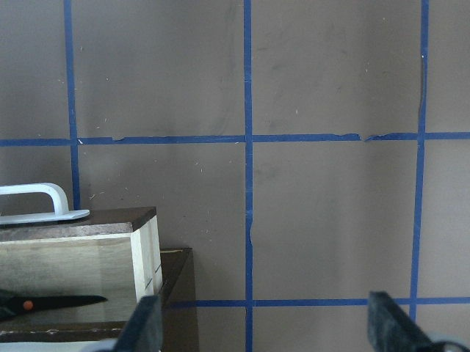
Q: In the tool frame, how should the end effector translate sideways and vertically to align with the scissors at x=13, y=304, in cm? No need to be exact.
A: left 25 centimetres / down 9 centimetres
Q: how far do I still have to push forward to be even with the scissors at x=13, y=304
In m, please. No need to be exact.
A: 0.18 metres
